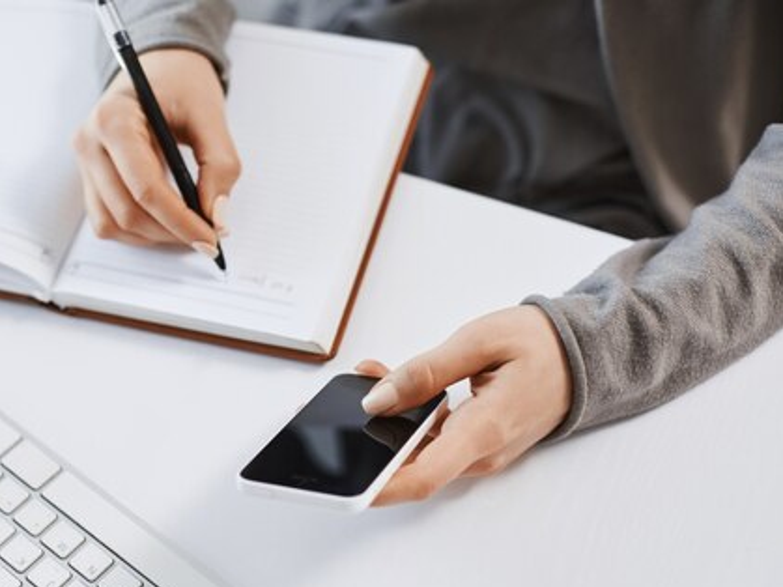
Question: What depth would a depth sensor at the camera report for the brown notebook cover? Tell me briefly.
Answer: About 926 millimetres.

Question: Tell me whether the smartphone is closer to the camera than the spot at pixel (71,227). Return a boolean.
Answer: true

Question: Report the depth value at the sweater cuff located at (570,361). Answer in a sentence.
Answer: It's 863 millimetres away.

Question: distance camera the blank notebook page located at (275,195)
Answer in a sentence.
Answer: I'd say 955 millimetres.

Question: How far does the spacebar key located at (137,546) lie from the point of view of this shot? Answer in a sentence.
Answer: The spacebar key located at (137,546) sits about 854 millimetres away.

Question: Looking at this photo, what's the depth of the spot at pixel (14,412)? Answer in a sentence.
Answer: The spot at pixel (14,412) sits about 910 millimetres away.

Question: If you stretched a string from the brown notebook cover located at (199,333) straight to the sweater cuff located at (570,361), how long would it be? Tell me briefly.
Answer: ~187 millimetres

